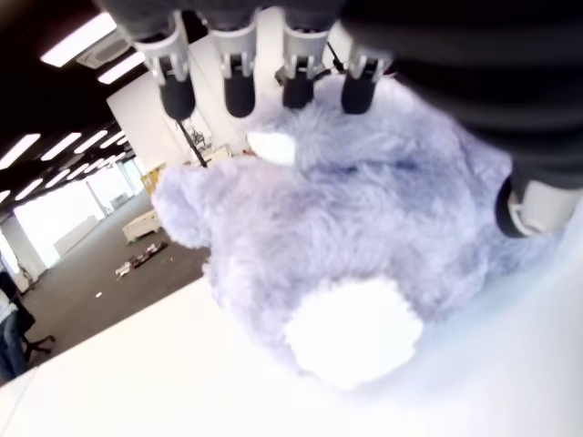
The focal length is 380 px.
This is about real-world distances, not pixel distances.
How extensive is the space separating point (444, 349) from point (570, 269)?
0.281ft

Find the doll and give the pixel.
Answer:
(364, 218)

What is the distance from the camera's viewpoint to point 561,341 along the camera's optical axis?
12.4 centimetres

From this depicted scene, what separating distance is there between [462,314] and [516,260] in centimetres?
4.2

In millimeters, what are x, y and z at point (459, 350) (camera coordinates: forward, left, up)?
(161, -82, -63)

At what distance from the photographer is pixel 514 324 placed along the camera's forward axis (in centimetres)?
15.3

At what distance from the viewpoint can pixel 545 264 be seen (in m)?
0.173

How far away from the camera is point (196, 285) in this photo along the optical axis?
41.5cm

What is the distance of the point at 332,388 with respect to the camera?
7.15 inches

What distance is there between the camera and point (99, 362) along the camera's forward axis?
343 mm

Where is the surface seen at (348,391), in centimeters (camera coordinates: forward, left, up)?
(17.4, -3.0, -8.6)

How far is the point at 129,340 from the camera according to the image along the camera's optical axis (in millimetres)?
360

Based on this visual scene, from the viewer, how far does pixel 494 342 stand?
0.495 feet

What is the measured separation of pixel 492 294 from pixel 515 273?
0.066ft
